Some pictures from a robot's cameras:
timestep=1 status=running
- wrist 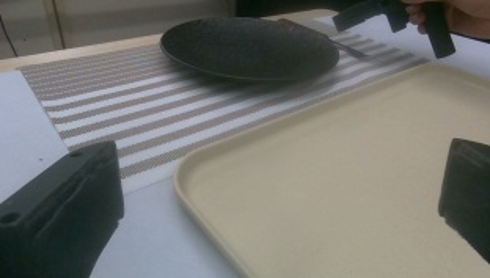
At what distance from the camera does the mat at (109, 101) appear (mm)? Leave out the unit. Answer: 308
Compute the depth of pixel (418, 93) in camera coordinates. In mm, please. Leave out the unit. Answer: 363
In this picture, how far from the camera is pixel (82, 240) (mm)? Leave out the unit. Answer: 75
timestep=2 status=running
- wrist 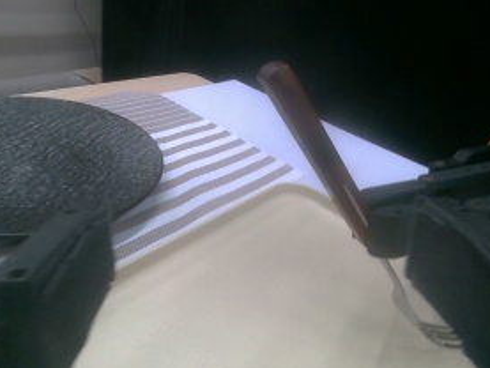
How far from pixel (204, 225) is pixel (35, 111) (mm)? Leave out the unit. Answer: 209
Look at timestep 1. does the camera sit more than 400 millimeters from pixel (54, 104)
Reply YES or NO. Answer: NO
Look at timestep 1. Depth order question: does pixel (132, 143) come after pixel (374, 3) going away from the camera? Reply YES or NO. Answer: NO
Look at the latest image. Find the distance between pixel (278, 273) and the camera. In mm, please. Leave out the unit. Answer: 276
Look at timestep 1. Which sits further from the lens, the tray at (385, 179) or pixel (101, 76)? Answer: pixel (101, 76)
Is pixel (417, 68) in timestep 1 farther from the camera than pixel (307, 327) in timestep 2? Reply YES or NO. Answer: YES
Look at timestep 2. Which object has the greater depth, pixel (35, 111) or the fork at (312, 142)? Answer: pixel (35, 111)
